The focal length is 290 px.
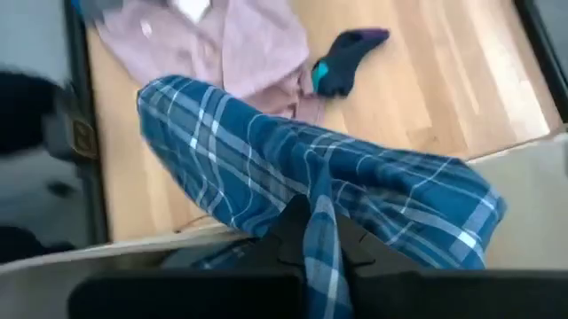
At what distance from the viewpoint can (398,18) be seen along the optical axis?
465mm

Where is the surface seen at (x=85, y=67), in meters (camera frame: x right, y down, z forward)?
(-0.251, -0.116, 0.362)

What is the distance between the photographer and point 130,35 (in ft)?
1.222

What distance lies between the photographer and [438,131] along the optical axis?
442mm

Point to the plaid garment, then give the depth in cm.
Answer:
(312, 203), 9.2 cm

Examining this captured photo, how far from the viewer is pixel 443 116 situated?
448mm

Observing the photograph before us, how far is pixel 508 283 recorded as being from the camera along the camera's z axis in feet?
0.112

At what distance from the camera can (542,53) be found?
50.0 centimetres

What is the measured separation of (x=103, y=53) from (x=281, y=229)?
41.4 centimetres

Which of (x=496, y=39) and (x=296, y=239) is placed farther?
(x=496, y=39)

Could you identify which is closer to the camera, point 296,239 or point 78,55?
point 296,239

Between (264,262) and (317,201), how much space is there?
37 millimetres

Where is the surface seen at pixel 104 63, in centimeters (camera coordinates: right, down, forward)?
(-23.4, -12.6, 37.3)

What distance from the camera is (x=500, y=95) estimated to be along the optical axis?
474 mm

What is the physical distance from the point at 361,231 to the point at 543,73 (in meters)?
0.630

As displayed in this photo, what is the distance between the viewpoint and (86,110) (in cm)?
34.5

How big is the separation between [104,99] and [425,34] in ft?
1.611

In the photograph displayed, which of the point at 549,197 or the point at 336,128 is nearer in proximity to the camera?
the point at 549,197
